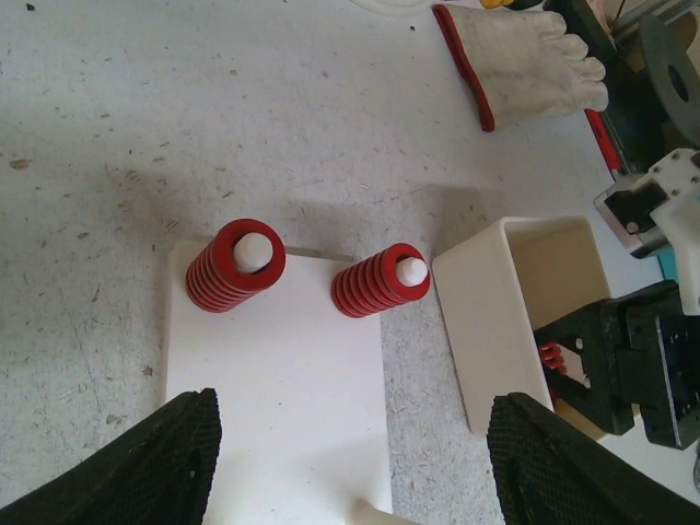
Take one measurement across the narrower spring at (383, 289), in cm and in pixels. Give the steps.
Real size: about 2.8 cm
Edge pixels: (367, 258), (392, 307)
Size in pixels = sqrt((392 - 367)^2 + (307 - 258)^2) = 55 px
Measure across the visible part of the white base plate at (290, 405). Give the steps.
Real size: about 11.8 cm
Edge pixels: (164, 382), (383, 382)
Size in pixels = 383 - 164 = 219 px
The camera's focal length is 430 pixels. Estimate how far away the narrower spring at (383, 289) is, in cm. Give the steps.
Depth = focal length * real size / size in pixels = 430 * 2.8 / 55 = 21.9 cm
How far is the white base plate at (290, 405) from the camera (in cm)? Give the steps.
Depth = focal length * real size / size in pixels = 430 * 11.8 / 219 = 23.2 cm
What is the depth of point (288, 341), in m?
0.224
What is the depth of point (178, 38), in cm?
24.9
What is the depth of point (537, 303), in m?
0.348
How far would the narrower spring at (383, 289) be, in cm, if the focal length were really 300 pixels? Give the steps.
Depth = focal length * real size / size in pixels = 300 * 2.8 / 55 = 15.3 cm
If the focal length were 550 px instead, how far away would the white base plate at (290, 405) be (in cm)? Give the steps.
Depth = focal length * real size / size in pixels = 550 * 11.8 / 219 = 29.6 cm
